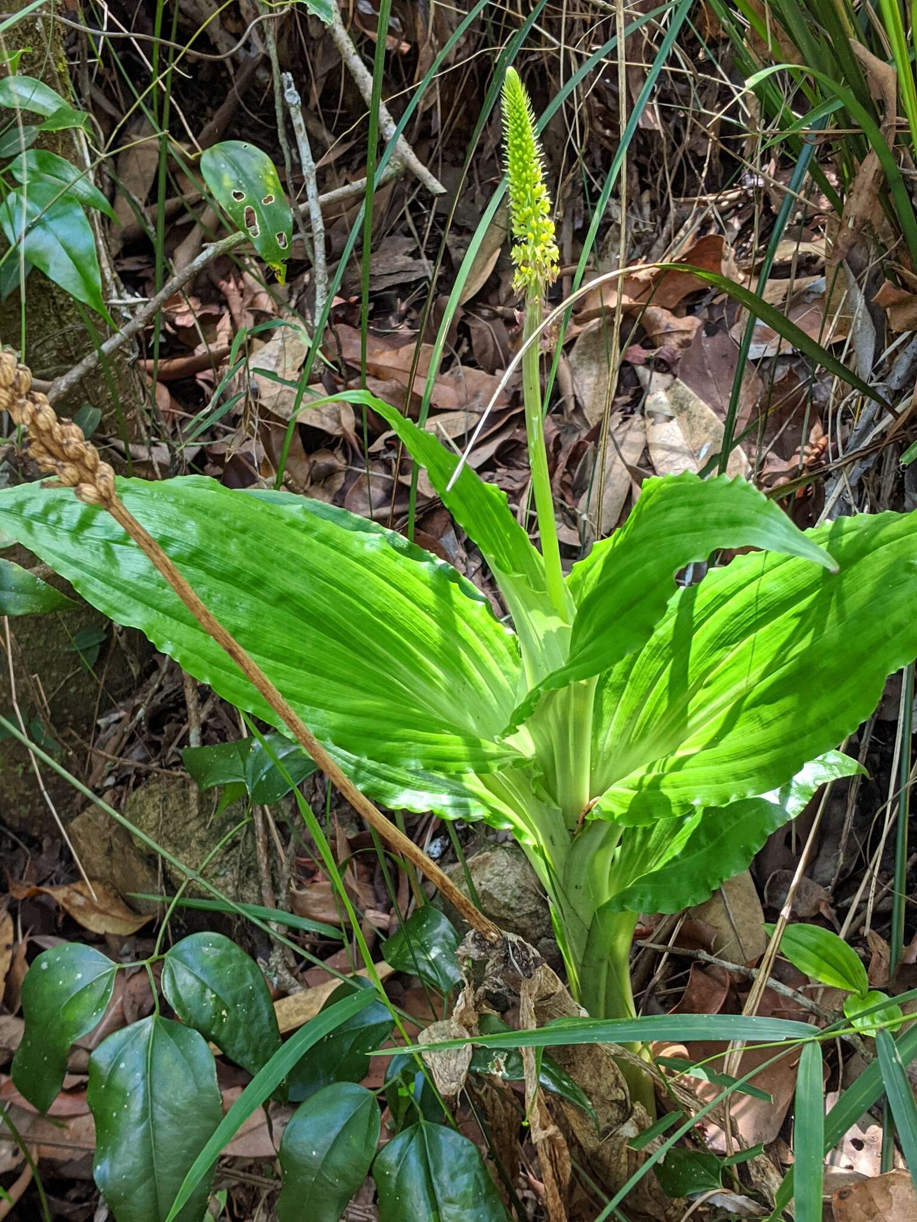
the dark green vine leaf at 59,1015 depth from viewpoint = 79.2 cm.
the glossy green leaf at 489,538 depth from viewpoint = 78.3 cm.
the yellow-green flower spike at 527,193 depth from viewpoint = 73.0 cm.
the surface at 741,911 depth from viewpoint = 101.1 cm.
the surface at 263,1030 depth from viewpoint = 79.6 cm.
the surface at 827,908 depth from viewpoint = 99.0 cm.
